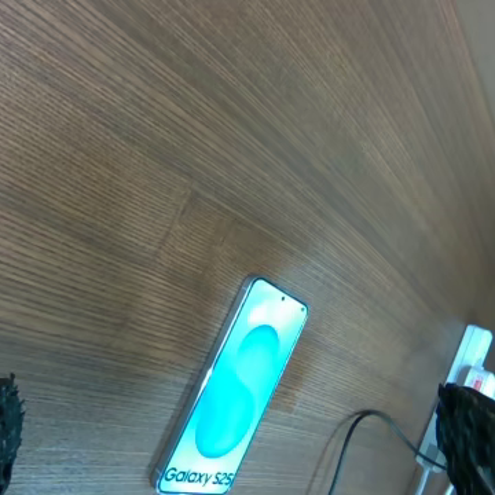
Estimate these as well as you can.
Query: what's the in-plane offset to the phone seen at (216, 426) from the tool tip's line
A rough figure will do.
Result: Left 1 cm / down 16 cm.
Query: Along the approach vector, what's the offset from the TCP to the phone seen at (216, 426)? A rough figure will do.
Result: 14 cm.
